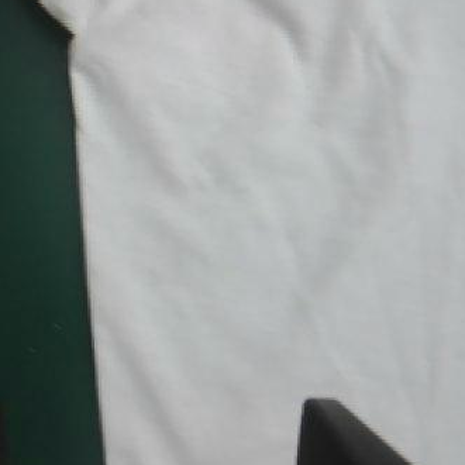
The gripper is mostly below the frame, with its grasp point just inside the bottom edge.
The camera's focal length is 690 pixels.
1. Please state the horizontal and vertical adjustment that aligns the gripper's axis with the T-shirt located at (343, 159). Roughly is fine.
right 3 inches; up 0 inches
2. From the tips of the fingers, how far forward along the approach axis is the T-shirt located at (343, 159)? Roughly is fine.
7 inches
